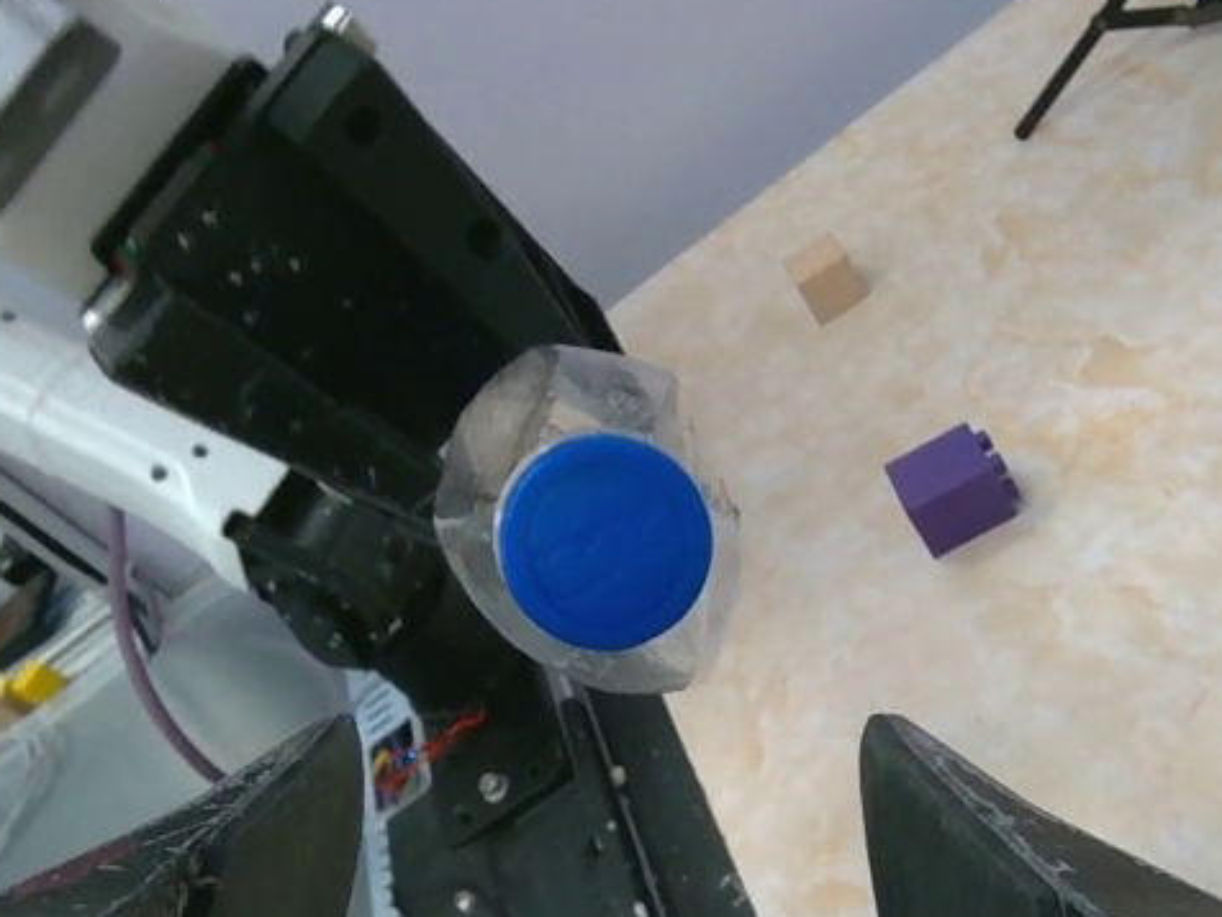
Calling sorted(objects, key=lambda o: o.y) on pixel coordinates with y pointing down, which is first, the purple cube near <953, 489> or the wooden cube near <822, 276>? The wooden cube.
Would the right arm have the shorter reach to the wooden cube near <822, 276>, if arms stood at the photo's left and right edges? Yes.
If a loop walks image rows from top to bottom, which of the wooden cube near <822, 276> or the purple cube near <953, 489> does it hit last? The purple cube.
